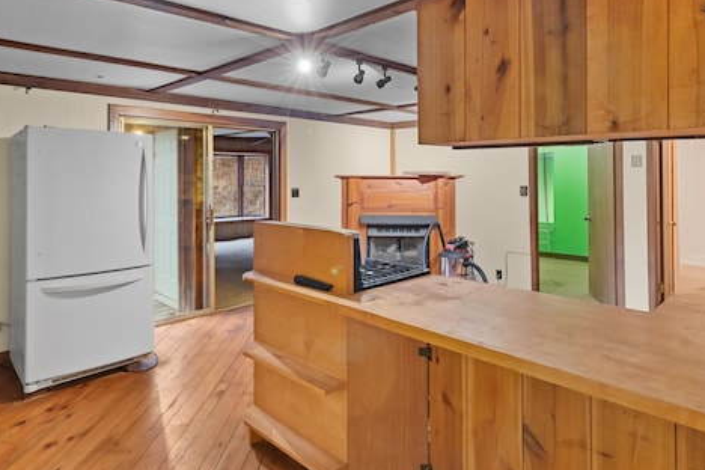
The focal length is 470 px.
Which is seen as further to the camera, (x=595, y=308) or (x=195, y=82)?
(x=195, y=82)

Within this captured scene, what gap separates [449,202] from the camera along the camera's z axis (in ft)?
18.6

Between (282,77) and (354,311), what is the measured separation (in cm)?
263

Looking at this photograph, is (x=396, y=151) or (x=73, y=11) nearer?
(x=73, y=11)

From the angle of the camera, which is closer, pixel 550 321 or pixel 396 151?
pixel 550 321

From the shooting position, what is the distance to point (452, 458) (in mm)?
1933

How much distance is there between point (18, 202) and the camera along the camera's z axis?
309cm

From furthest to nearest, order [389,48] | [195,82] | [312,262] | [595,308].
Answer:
1. [195,82]
2. [389,48]
3. [312,262]
4. [595,308]

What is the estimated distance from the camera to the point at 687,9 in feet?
4.52

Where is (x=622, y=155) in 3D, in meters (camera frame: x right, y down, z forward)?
(2.37, -0.70, 4.24)

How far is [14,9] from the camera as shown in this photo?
226 cm

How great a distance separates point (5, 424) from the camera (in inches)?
104

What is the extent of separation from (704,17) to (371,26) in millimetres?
1680

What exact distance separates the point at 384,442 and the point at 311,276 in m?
0.80

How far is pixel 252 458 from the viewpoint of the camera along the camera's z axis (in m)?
2.37

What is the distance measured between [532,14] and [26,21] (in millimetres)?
2547

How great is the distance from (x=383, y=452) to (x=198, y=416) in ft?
4.27

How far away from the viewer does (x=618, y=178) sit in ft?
14.1

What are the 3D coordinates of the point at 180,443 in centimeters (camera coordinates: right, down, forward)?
(-94, 113, 249)

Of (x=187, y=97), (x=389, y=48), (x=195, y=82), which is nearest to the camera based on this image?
(x=389, y=48)

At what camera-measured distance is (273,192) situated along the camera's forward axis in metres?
5.33

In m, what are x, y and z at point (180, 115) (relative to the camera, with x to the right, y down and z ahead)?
(-1.68, -1.16, 4.42)

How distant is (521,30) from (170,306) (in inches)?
183
